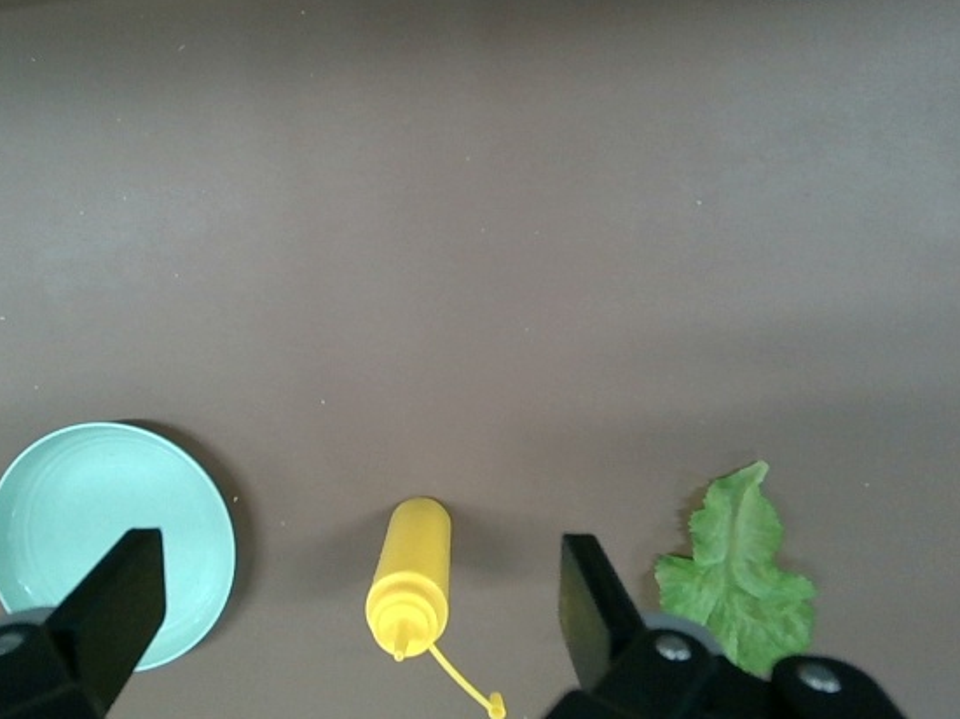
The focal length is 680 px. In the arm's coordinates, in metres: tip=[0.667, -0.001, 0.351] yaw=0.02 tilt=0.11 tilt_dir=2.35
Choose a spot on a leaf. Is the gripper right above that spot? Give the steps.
Leaf: at (732, 588)
Spot straight below the gripper: (431, 366)
Offset right in the image ≈ 0.221 m
Offset up in the image ≈ -0.167 m
Image right, in the arm's axes = (cos(yaw), sin(yaw)) = (cos(0.02), sin(0.02)) = (1.000, 0.020)
Image up, in the arm's axes = (-sin(yaw), cos(yaw)) = (-0.020, 1.000)
Move = offset right * image right + offset up * image up = 0.221 * (1.000, 0.020) + (-0.167) * (-0.020, 1.000) = (0.224, -0.163) m
Goal = tip + move = (0.667, -0.001) + (0.224, -0.163) = (0.891, -0.164) m
Distance to move = sqrt(0.224^2 + (-0.163)^2) = 0.277 m
Lined up (within 0.02 m)? 0.277 >= 0.02, so no
